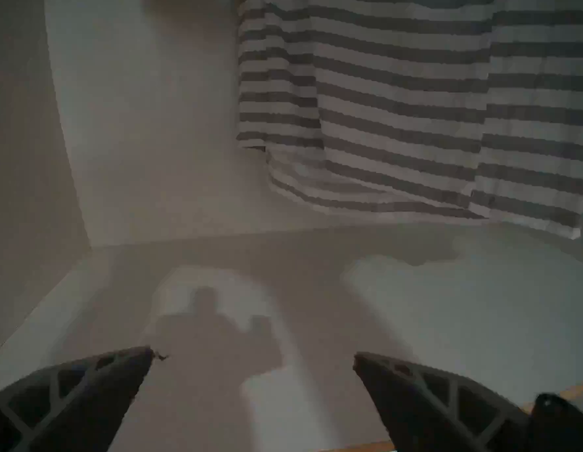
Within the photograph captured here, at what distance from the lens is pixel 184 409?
0.259 m

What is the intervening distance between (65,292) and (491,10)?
0.684 m

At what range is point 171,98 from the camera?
58.2cm

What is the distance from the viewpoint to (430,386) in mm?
83

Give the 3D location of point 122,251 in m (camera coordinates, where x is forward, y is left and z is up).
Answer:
(0.615, 0.345, -0.047)

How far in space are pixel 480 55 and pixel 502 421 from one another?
388mm

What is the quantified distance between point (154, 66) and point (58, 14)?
0.206 m

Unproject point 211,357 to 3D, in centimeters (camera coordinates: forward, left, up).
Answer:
(32.7, 8.5, -14.3)

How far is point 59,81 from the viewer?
524 millimetres

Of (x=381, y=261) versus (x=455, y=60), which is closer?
(x=455, y=60)

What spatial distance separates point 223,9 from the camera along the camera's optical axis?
0.554 m

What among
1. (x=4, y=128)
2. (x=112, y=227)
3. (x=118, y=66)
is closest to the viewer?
(x=4, y=128)

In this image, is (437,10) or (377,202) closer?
(437,10)

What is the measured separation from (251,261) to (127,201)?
297 mm

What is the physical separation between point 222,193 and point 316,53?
359 mm

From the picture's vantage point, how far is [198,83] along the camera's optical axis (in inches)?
23.03

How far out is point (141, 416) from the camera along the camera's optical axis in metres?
0.248

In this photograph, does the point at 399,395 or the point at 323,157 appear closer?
the point at 399,395

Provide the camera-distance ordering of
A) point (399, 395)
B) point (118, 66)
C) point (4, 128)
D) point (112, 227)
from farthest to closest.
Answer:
point (112, 227) → point (118, 66) → point (4, 128) → point (399, 395)

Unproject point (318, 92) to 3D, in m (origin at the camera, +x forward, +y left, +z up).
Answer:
(0.387, -0.033, 0.157)

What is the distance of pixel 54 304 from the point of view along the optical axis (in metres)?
0.418

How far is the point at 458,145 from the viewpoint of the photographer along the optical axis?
37.1 centimetres

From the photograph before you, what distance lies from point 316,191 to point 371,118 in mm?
108
